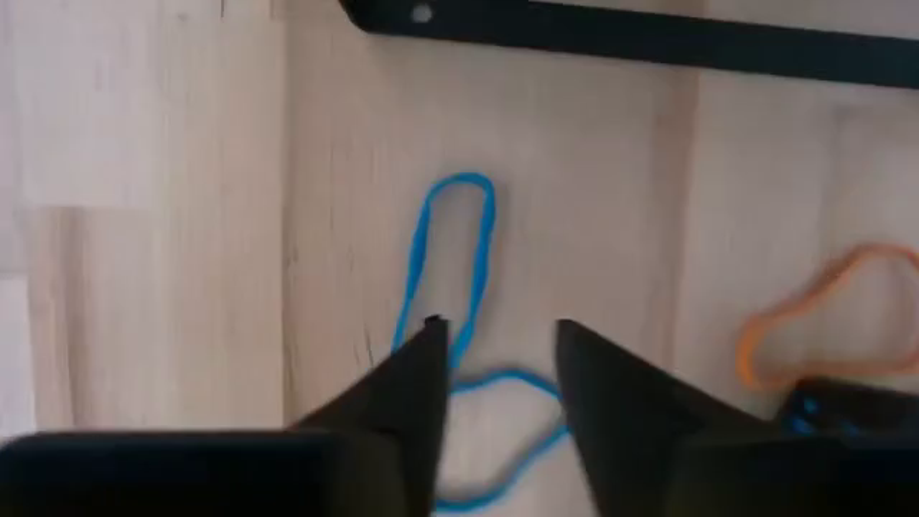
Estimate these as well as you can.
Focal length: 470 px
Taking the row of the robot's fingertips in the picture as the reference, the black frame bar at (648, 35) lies above it.
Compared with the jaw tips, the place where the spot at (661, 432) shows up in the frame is lower.
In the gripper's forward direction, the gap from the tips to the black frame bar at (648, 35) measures 7.2 centimeters.
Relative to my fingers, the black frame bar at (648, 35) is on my right.
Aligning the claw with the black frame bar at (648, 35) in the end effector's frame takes 5.1 centimeters right and 7.4 centimeters up.
